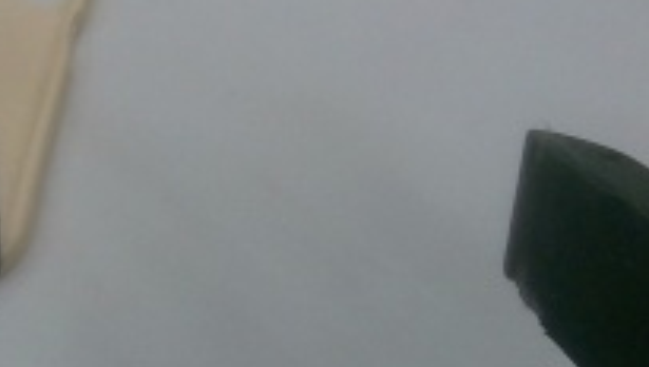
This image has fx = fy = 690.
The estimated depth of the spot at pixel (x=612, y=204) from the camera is 8.6 cm.
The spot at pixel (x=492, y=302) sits 22.1 cm from the camera.
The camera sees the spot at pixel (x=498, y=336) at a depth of 21.5 cm.
